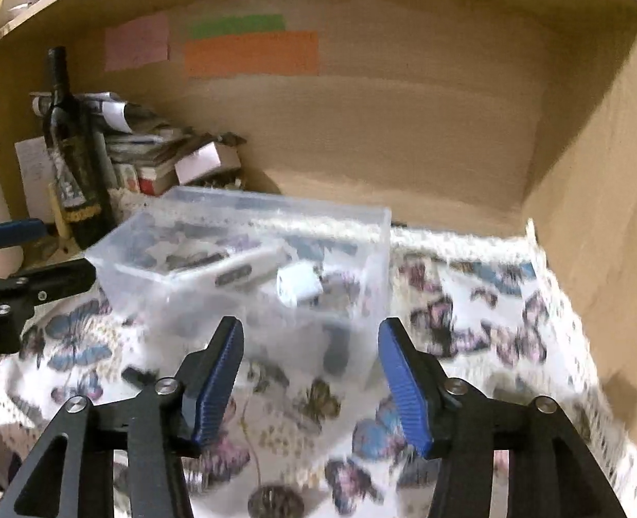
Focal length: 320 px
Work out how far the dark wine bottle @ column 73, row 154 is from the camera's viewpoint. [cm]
29.7 cm

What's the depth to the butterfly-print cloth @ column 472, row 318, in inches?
11.2 in

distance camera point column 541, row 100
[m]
0.314 m

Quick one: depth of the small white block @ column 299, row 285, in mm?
278 mm

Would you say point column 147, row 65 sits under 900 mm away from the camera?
yes

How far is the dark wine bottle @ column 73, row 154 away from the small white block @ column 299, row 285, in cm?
33.1 cm

